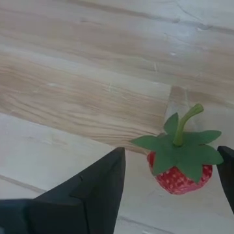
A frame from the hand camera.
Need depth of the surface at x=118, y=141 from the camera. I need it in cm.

About 12.9 cm

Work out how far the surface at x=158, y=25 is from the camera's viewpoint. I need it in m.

About 0.114 m

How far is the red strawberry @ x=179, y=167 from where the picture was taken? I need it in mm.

About 87 mm

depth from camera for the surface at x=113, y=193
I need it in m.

About 0.084 m

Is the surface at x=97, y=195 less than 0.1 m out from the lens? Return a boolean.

True

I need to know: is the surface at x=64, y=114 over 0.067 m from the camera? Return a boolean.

True

